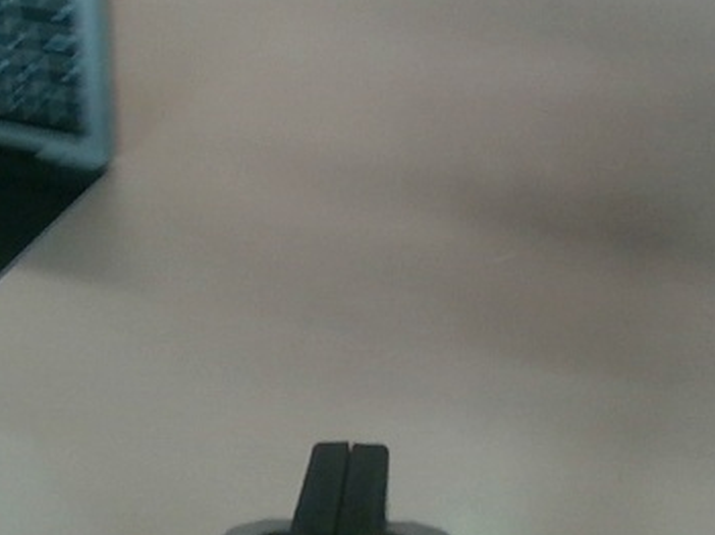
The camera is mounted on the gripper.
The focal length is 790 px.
Next: the surface at (671,51) or the surface at (546,442), which is closer to the camera? Answer in a sentence. Answer: Checking the surface at (671,51) against the surface at (546,442), the one with less depth is the surface at (671,51).
Please tell me whether the surface at (237,350) or the surface at (559,194) is farther from the camera. Answer in a sentence. Answer: Of the surface at (237,350) and the surface at (559,194), the more remote from the camera is the surface at (237,350).
How far off is the surface at (404,326) from whoever took this picture? Answer in a sentence. Answer: In this image, the depth of the surface at (404,326) is roughly 51.4 centimeters.
How far into the scene is the surface at (451,188), counting from the camera? Answer in a sentence. Answer: From the lens, the surface at (451,188) is about 45.8 centimeters away.
How far away does the surface at (318,94) sit from the point where this was shot? Answer in a sentence. Answer: The surface at (318,94) sits 45.0 centimeters from the camera.
